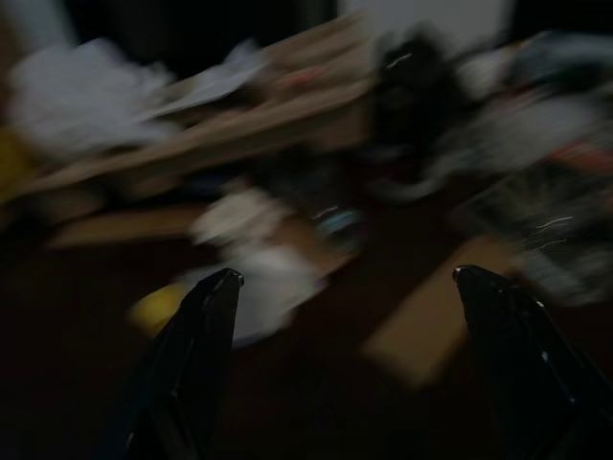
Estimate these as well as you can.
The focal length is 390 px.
<question>For my depth test, please say which of the spot at 153,102 and the spot at 375,352 is the farther object. Tell me briefly.</question>
<answer>The spot at 153,102, I'd say.</answer>
<question>For my depth test, please say which of the spot at 214,264 and the spot at 549,287 is the farther object. Tell me briefly.</question>
<answer>The spot at 214,264, I'd say.</answer>
<question>Can you tell how far the spot at 197,116 is from the camera? Answer in a sentence.</question>
<answer>It's roughly 35.2 cm from the lens.</answer>
<question>Estimate how far the spot at 549,287 lies from the spot at 274,241 in the physical scene. Answer in a sentence.</question>
<answer>It comes to 19.6 cm.</answer>
<question>How far does the spot at 273,225 lie from the point of view of this shot? Tell me briefly.</question>
<answer>Roughly 31.9 cm from the viewpoint.</answer>
<question>Quick one: depth of the spot at 274,241? Answer in a sentence.</question>
<answer>I'd say 31.0 cm.</answer>
<question>Let me check the distance from the spot at 375,352 to the spot at 273,225. Tell me briefly.</question>
<answer>14.1 cm or so.</answer>
